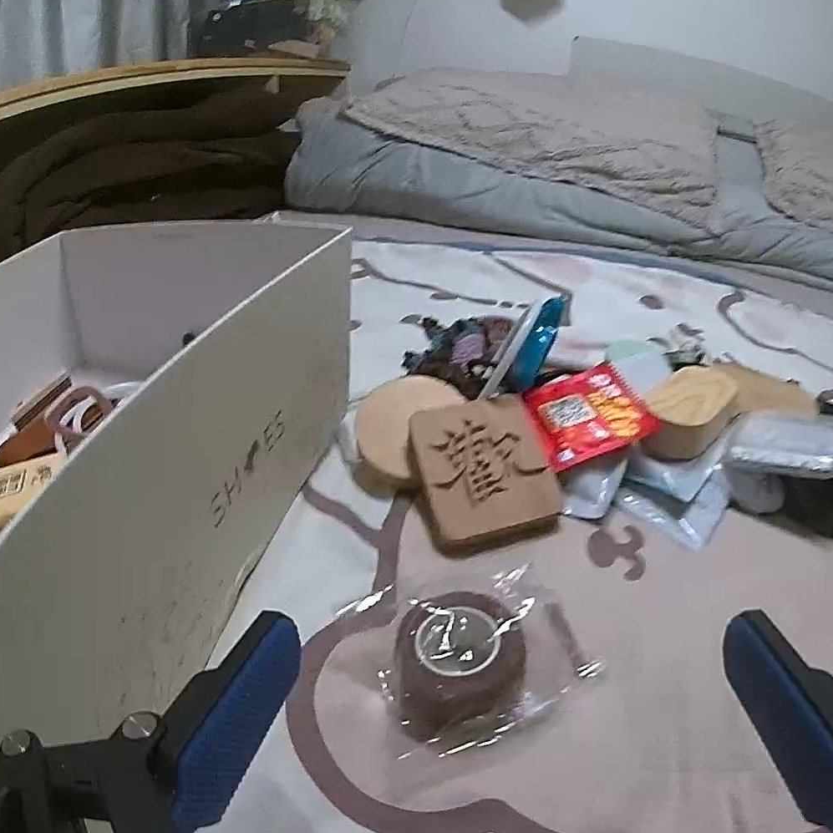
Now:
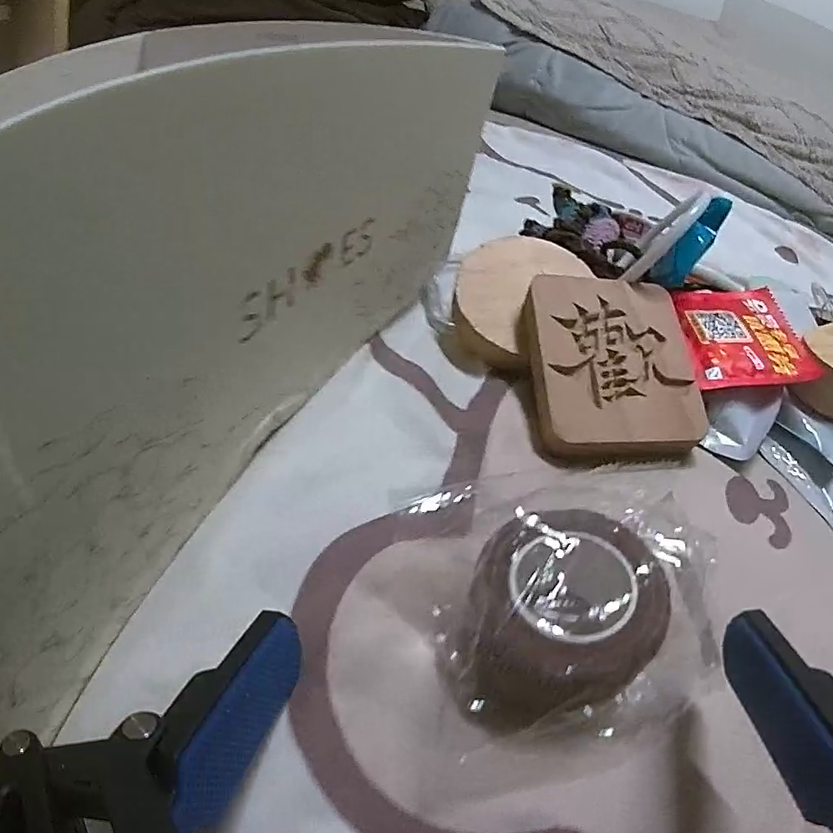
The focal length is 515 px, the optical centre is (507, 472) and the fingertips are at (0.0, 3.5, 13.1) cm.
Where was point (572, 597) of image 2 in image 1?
[455, 648]
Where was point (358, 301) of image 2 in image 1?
[285, 467]
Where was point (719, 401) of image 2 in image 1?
[575, 474]
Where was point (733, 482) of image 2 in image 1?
[594, 536]
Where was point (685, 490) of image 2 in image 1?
[549, 554]
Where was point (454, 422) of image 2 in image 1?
[374, 541]
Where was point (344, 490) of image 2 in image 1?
[305, 608]
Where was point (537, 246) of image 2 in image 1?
[413, 384]
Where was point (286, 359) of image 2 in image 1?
[247, 525]
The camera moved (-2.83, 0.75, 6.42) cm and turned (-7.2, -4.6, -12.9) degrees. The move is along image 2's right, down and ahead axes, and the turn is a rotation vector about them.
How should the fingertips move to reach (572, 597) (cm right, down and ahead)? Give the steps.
Same point in image 1: (455, 648)
Lens distortion: too large to triangulate
Depth ≈ 10.8 cm
Right of the camera = (x - centre x) · depth / focal length = (572 - 507) · 10.8 / 515 = 1.4 cm
Down from the camera = (y - centre y) · depth / focal length = (597 - 472) · 10.8 / 515 = 2.6 cm
Offset = (right, down, depth) - fingertips = (1.4, 2.6, 10.8) - (0.0, 3.5, 13.1) = (1.4, -0.9, -2.3) cm
Between the fingers? maybe
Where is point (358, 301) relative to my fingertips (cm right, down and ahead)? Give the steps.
Same point in image 1: (285, 467)
Lens distortion: too large to triangulate
Depth ≈ 16.7 cm
Right of the camera ≈ -5.2 cm
Down from the camera ≈ -5.9 cm
Offset = (right, down, depth) - fingertips = (-5.2, -5.9, 16.7) - (0.0, 3.5, 13.1) = (-5.2, -9.4, 3.6) cm
Between the fingers? no
